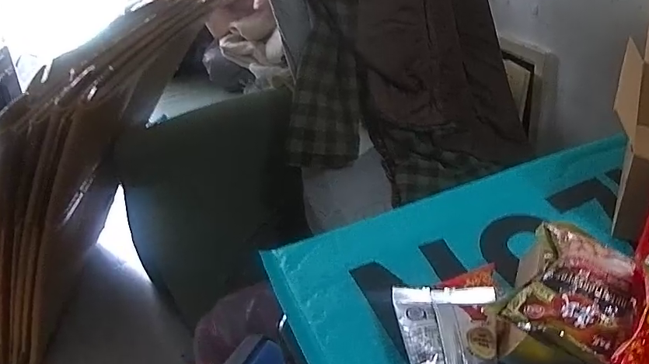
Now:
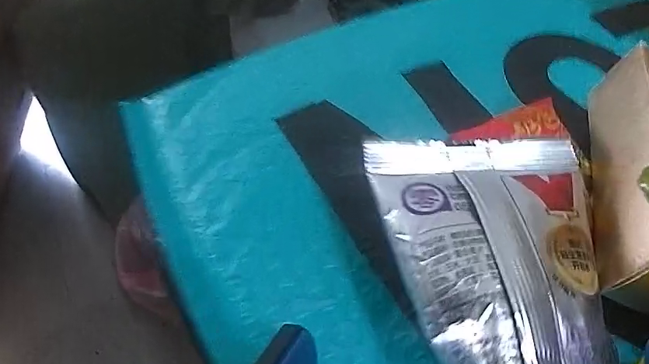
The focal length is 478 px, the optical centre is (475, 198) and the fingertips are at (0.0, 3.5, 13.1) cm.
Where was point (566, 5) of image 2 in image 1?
[529, 192]
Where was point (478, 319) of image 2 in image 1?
[431, 361]
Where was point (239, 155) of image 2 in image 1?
[329, 288]
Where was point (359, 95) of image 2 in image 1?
[394, 259]
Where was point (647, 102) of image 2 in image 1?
[535, 267]
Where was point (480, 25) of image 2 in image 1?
[472, 210]
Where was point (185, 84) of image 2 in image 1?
[296, 243]
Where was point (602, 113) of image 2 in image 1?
[522, 271]
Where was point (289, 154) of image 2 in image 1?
[356, 289]
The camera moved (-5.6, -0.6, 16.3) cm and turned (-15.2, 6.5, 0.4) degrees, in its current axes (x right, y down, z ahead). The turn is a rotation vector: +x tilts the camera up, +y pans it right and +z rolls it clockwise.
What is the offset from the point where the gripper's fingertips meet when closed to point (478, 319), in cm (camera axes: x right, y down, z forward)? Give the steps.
Match in image 1: (431, 361)
Lens distortion: small
With the camera's turn undone = (431, 361) rotated by (15.2, -6.5, -0.4) degrees = (380, 230)
Shift in x = 380 - 478 = -98 px
Pixels from centre = 380 - 475 = -95 px
Depth = (focal length * move right - pixels from centre * move ahead) / shift = (478 * (-5.6) - (-95) * 16.3) / (-98) = (-2676.8 - (-1548.5)) / (-98) = -1128.3 / (-98) = 11.5 cm
Right of the camera = (x - centre x) * depth / focal length = (478 - 475) * 11.5 / 478 = 0.1 cm
Down from the camera = (y - centre y) * depth / focal length = (319 - 198) * 11.5 / 478 = 2.9 cm
From the fingertips = (right, down, depth) - fingertips = (0.1, 2.9, 11.5) - (0.0, 3.5, 13.1) = (0.1, -0.6, -1.6) cm
Is that point where the fingertips would close? yes
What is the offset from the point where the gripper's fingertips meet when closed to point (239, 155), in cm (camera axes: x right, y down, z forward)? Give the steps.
Match in image 1: (329, 288)
Lens distortion: too large to triangulate
Depth by eye ≈ 16.2 cm
Right of the camera ≈ -8.8 cm
Down from the camera ≈ -1.6 cm
From the fingertips = (right, down, depth) - fingertips = (-8.8, -1.6, 16.2) - (0.0, 3.5, 13.1) = (-8.8, -5.1, 3.1) cm
Is that point where the fingertips would close? no
